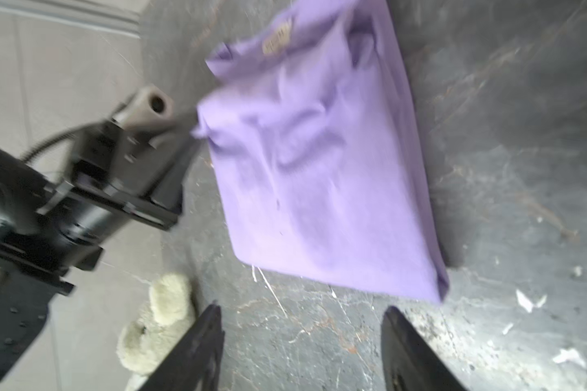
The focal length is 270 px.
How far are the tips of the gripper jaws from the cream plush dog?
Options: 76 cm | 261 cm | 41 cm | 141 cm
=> 41 cm
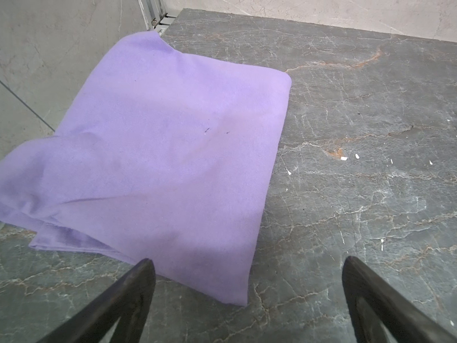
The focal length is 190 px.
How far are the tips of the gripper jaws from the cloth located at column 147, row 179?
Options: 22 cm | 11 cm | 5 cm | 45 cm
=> 11 cm
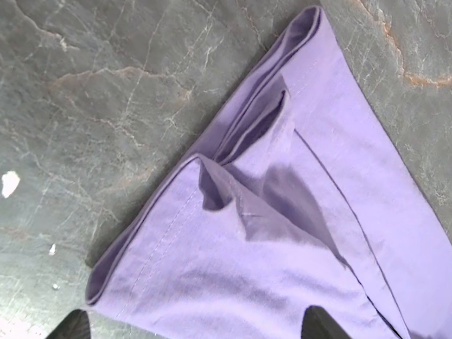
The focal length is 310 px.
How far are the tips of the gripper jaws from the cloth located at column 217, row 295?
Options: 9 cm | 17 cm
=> 9 cm
